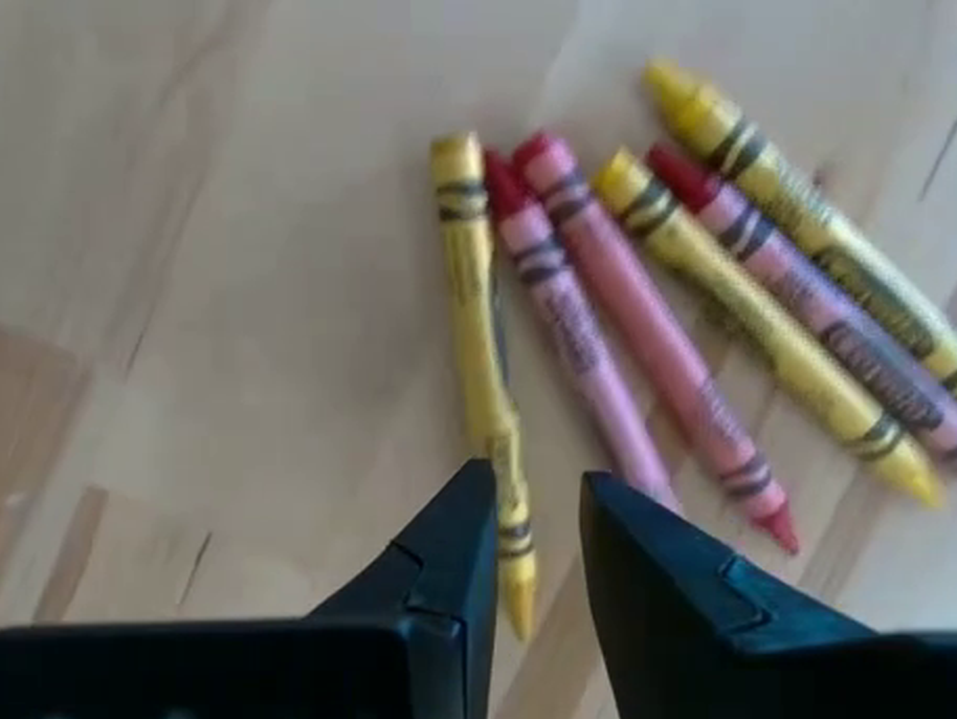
### At what distance from the camera does the outermost yellow crayon near 457,149 appear? Give it in inches.
4.5in

### Tell me the distance from the viewpoint to the pink-red crayon near 606,260. Give it in inches.
4.6in

### What's the biggest dimension of the pink-red crayon near 606,260? Give it in inches.
3.6in

### how far the outermost yellow crayon near 457,149 from the pink-red crayon near 606,260
Give it in inches.
1.2in

